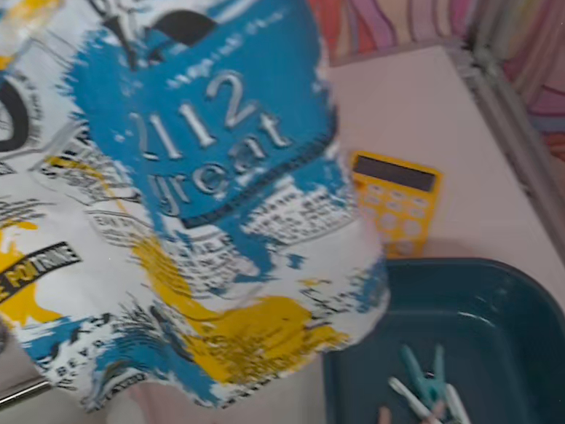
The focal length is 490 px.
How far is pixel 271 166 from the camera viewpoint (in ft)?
0.613

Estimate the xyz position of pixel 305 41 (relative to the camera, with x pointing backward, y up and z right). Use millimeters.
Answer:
(-158, 49, 5)

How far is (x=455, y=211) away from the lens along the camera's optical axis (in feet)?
1.765

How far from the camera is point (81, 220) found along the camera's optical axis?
0.899 feet

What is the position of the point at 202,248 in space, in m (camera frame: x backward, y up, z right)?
(-0.209, -0.015, -0.036)

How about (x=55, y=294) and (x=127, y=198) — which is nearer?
(x=127, y=198)

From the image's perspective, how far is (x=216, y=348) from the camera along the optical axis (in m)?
0.273

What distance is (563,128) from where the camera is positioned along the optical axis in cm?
58.3

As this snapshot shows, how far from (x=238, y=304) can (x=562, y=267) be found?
0.363 metres

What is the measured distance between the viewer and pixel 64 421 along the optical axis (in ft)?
1.358

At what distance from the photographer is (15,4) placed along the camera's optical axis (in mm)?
157

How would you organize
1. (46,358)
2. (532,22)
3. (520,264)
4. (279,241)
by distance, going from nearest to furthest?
(279,241)
(46,358)
(520,264)
(532,22)

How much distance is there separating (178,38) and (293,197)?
0.083 metres

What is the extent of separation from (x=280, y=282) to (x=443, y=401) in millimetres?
237

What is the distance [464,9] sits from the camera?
666mm

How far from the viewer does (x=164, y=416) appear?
423mm

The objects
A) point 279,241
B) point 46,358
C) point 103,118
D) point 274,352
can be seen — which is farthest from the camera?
point 46,358

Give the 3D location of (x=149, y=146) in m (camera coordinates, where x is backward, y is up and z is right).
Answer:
(-0.178, 0.023, -0.050)

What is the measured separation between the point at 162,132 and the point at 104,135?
0.178ft

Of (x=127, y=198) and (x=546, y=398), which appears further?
(x=546, y=398)

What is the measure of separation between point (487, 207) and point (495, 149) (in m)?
0.070

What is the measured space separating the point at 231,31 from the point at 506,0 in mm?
575
